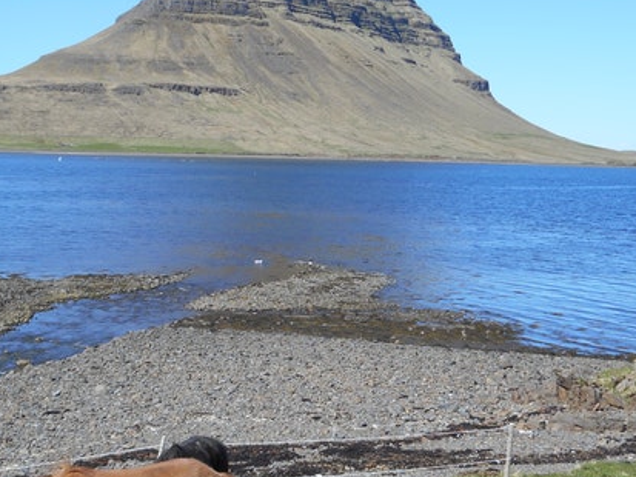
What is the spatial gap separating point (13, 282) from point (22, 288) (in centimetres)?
256

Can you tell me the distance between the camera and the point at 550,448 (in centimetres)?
2474

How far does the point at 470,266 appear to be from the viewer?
234 ft

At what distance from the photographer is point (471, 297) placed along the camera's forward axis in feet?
187

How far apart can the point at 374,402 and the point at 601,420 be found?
25.8 feet

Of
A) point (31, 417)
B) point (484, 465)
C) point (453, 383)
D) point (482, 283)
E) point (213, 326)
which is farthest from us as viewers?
point (482, 283)

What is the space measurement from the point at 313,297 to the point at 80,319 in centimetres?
1527

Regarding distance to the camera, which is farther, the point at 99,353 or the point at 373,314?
the point at 373,314

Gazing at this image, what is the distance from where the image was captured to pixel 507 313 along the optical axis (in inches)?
2061

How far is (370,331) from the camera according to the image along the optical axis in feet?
148

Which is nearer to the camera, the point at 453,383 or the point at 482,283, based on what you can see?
the point at 453,383

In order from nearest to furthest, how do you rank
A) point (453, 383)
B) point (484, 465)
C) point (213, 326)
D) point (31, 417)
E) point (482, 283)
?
1. point (484, 465)
2. point (31, 417)
3. point (453, 383)
4. point (213, 326)
5. point (482, 283)

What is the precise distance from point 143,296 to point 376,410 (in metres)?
27.7

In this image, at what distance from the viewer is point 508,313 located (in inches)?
2061

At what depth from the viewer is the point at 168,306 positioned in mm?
50422

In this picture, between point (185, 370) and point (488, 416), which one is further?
point (185, 370)

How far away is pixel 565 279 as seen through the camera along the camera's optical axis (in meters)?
66.7

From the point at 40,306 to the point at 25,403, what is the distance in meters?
19.4

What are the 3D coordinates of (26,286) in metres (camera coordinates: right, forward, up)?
(-19.46, 53.64, -3.25)

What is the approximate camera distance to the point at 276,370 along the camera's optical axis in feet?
114

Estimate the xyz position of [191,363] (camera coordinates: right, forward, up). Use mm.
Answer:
(-5574, 35750, -5524)

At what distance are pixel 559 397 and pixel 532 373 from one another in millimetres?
5504

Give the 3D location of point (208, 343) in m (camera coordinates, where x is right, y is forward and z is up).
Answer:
(-5.43, 40.21, -5.23)
